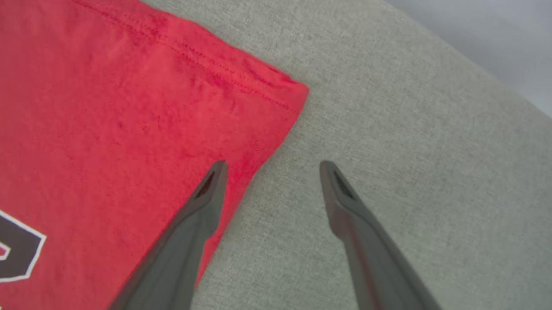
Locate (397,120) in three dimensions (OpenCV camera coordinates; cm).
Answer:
(7.9, -2.3, 15.2)

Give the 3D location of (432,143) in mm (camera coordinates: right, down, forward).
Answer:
(106, -8, 157)

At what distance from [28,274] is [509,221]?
33.4cm

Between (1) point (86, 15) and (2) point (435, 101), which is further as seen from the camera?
(2) point (435, 101)

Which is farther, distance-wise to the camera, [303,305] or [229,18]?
[303,305]

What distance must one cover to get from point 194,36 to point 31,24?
90 mm

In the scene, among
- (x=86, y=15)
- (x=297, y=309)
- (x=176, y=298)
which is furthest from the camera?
(x=297, y=309)

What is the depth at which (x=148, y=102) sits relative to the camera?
0.417ft

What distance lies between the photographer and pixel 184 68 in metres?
0.13

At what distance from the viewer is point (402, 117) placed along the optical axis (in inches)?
6.00

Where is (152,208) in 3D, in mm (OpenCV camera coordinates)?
(-72, 31, 132)

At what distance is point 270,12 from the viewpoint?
0.449ft

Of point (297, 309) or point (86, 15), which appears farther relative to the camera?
point (297, 309)

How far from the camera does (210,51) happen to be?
13.0 centimetres

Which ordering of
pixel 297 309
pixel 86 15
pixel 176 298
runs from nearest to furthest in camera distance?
1. pixel 176 298
2. pixel 86 15
3. pixel 297 309

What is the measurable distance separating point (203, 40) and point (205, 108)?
3.8 cm

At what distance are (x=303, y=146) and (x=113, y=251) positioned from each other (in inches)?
5.10

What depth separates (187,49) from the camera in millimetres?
127

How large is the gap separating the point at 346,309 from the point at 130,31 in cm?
22.1

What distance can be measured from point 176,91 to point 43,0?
0.291ft

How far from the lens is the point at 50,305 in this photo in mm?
133

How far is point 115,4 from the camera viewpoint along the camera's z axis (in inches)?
4.81

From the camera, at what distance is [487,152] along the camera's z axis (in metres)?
0.17
